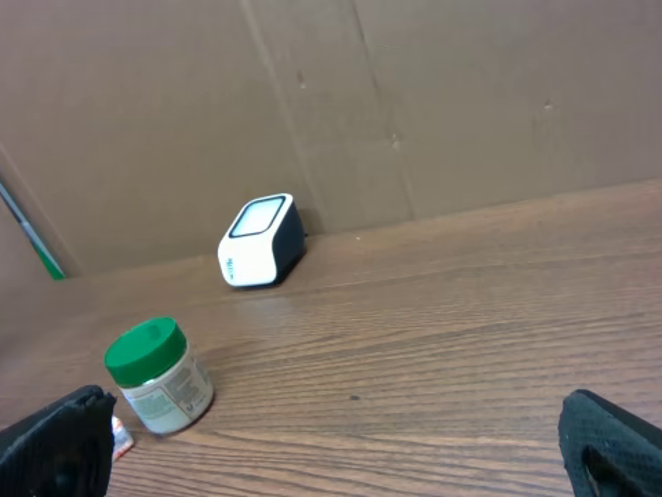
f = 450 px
**Along the viewing direction, how far away is pixel x=392, y=262? Answer in a sentence.**
The depth is 54.6 cm.

**distance from camera to pixel x=639, y=57? Tell me briefly.**
46.3 cm, roughly.

**Which has the larger distance to the camera, pixel x=68, y=391 or pixel x=159, y=20? Tell me briefly.**
Looks like pixel x=159, y=20.

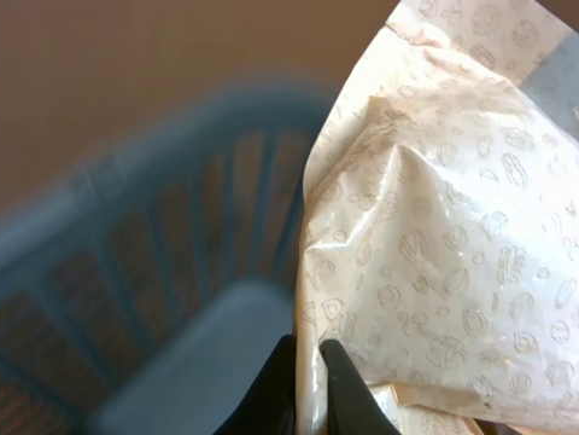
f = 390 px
**Along the viewing direction, how far away is pixel x=448, y=117? Answer in a sentence.**
The depth is 10.3 cm.

**distance from camera to pixel x=124, y=381? Tell me briefly.**
38.4 cm, roughly.

**Which has the larger distance to the camera, pixel x=443, y=116 or pixel x=328, y=400? Tell me briefly.**
Looks like pixel x=443, y=116.

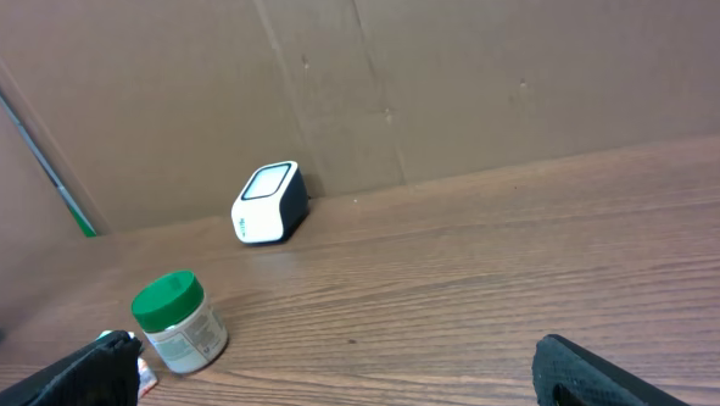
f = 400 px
**Along the viewing direction, how far away is pixel x=684, y=270? Answer in a sentence.**
The depth is 32.2 cm.

**distance from camera to pixel x=677, y=162? Tell me briefly.**
46.3 cm, roughly.

**Which has the larger distance to the camera, pixel x=5, y=76 or pixel x=705, y=103? Tell me briefly.**
Looks like pixel x=5, y=76.

